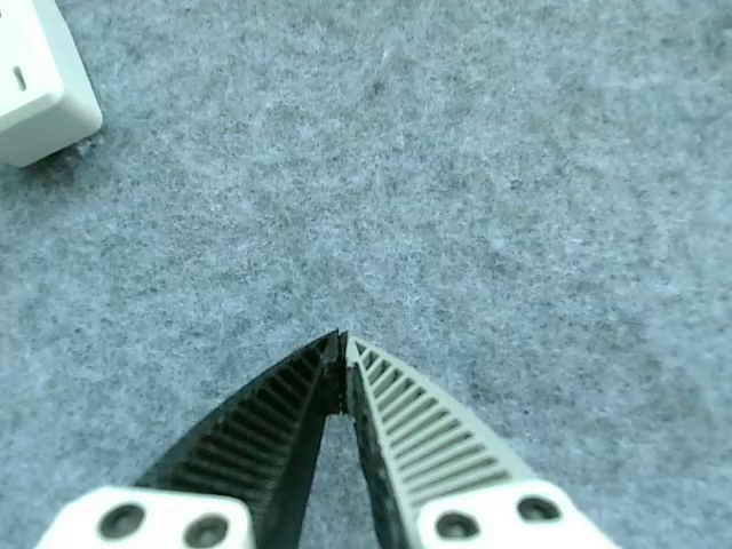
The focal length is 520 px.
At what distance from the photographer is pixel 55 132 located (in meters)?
0.125

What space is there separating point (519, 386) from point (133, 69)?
0.135 metres

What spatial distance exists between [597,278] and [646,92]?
0.052m

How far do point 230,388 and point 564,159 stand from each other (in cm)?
10.7

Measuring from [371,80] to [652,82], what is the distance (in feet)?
0.247

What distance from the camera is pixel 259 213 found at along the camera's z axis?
140mm

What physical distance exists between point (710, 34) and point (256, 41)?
0.405 ft

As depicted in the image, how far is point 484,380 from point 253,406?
0.204 ft

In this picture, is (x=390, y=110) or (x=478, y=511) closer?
(x=478, y=511)

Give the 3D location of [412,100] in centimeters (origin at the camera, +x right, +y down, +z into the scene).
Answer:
(1.3, -4.7, 14.1)

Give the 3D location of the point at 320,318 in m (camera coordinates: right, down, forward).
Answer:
(-0.012, 0.012, 0.137)

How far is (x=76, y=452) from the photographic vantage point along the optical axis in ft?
0.449

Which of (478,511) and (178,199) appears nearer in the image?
(478,511)

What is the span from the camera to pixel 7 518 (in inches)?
5.31

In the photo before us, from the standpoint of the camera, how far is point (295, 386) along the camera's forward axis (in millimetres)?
109

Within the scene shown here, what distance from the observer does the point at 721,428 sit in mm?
131

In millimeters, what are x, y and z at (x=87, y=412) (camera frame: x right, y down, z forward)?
(-74, 36, 137)

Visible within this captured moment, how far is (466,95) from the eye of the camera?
0.140 meters

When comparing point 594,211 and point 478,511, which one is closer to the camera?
point 478,511

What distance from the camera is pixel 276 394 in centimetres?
10.4

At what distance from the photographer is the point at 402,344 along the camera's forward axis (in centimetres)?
13.6
